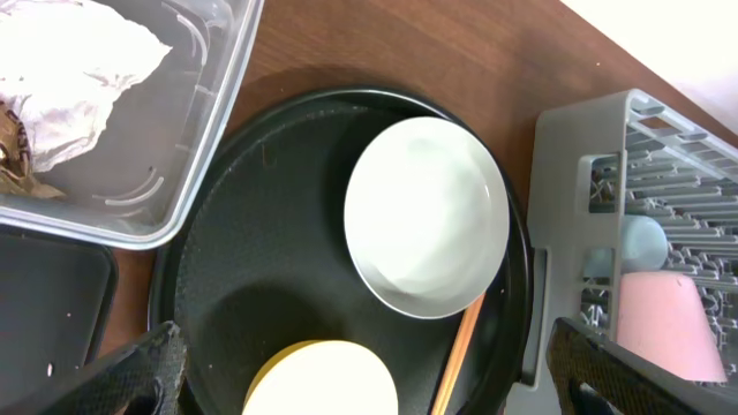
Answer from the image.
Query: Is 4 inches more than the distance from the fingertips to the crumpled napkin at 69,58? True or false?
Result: false
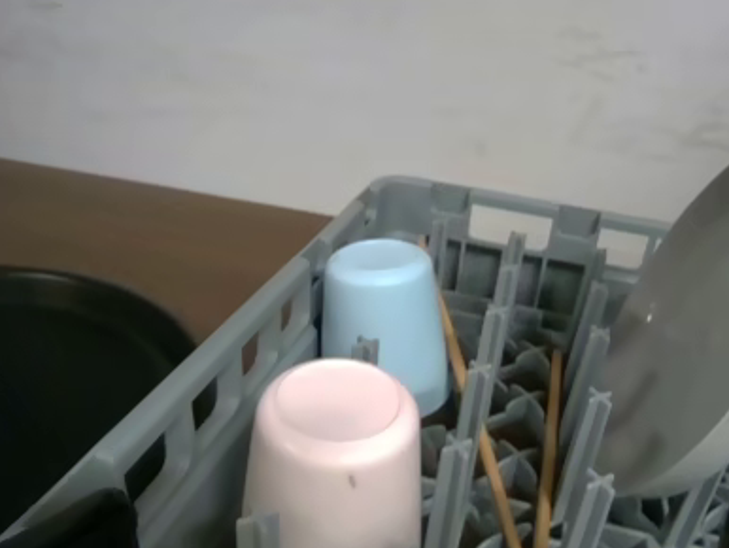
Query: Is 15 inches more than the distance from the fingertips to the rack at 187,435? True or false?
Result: true
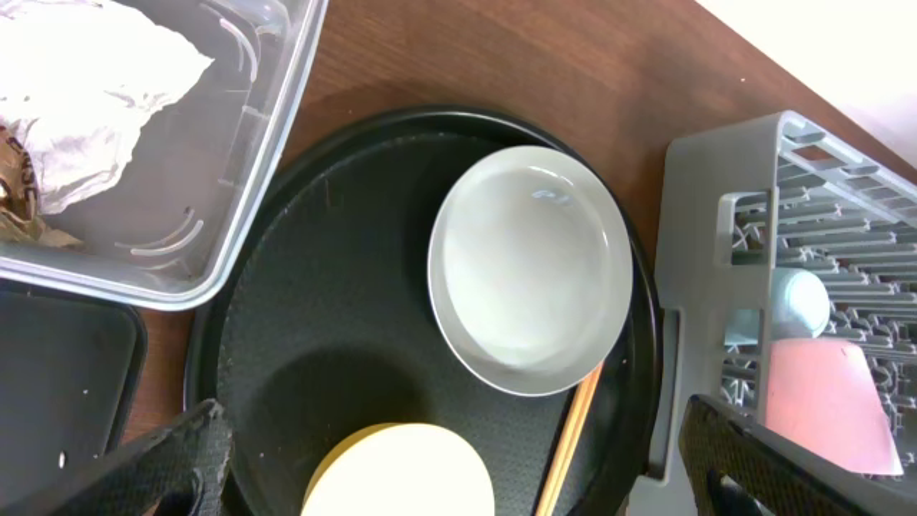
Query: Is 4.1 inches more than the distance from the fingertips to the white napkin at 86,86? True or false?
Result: false
